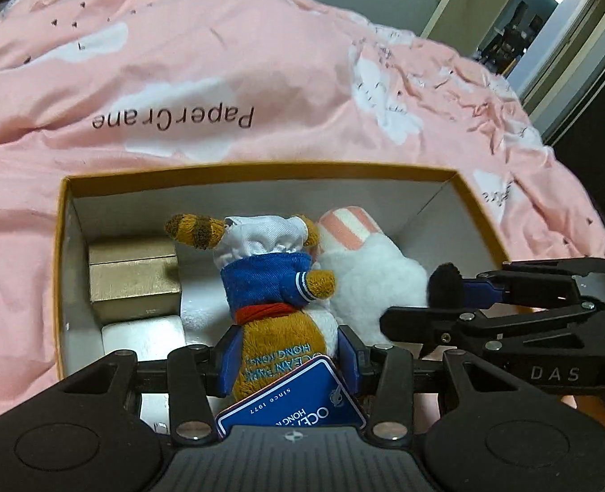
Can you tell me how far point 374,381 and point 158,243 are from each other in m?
0.161

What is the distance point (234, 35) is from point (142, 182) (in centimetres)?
27.8

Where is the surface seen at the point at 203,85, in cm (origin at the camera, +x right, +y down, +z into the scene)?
(-10.1, -16.7, 30.8)

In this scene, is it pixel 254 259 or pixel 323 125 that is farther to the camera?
pixel 323 125

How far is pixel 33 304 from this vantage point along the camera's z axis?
177 mm

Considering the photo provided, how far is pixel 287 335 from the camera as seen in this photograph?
135mm

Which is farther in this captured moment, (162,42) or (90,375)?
(162,42)

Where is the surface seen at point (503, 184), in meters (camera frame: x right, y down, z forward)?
(0.365, -0.112, 0.520)

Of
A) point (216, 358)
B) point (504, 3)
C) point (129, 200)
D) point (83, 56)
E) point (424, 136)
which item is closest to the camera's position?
point (216, 358)

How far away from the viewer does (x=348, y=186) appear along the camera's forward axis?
0.240 metres

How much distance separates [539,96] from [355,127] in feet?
10.470

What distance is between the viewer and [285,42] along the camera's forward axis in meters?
0.355

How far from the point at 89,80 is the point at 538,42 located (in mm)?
3656

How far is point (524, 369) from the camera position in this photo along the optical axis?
9.8cm

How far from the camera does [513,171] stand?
1.844 ft

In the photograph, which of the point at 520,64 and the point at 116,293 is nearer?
the point at 116,293

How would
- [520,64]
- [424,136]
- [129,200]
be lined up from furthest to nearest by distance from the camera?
[520,64]
[424,136]
[129,200]

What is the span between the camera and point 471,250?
26.3cm

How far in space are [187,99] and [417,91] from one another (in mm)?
524

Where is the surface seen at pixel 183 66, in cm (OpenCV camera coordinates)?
(-12.9, -19.8, 31.1)

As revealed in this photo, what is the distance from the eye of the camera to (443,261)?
0.968 feet

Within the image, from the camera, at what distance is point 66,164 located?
23.5 centimetres

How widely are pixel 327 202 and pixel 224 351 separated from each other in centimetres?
16.2
